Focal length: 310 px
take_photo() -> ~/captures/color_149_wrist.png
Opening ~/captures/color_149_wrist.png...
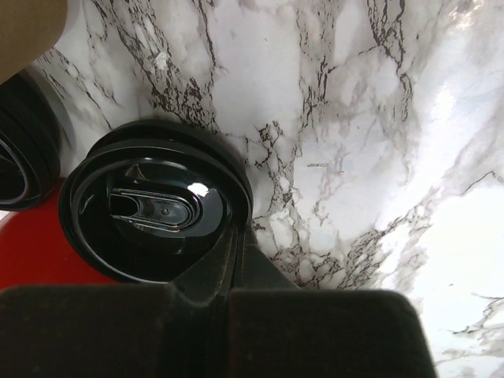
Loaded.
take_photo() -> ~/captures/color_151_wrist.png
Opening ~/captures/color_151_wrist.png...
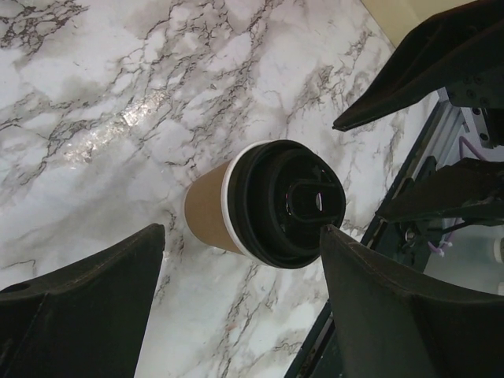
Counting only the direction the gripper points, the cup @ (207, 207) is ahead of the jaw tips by 4.8 centimeters.
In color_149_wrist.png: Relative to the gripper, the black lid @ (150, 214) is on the left.
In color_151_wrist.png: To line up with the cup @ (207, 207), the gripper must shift left.
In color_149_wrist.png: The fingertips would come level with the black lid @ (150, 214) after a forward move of 1.4 centimeters.
